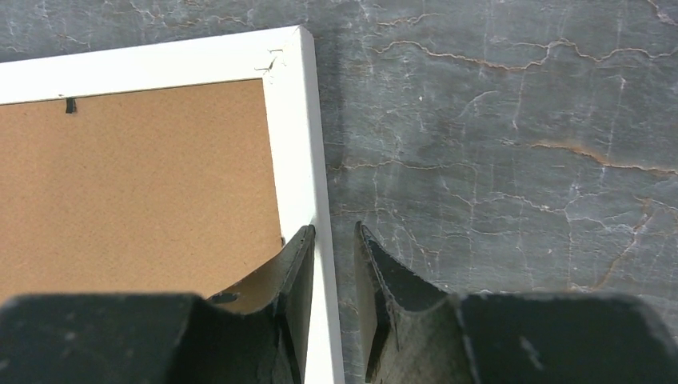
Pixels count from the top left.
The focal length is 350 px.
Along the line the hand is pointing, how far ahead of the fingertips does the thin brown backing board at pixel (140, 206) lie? 0.023m
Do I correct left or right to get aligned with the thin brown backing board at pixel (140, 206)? Left
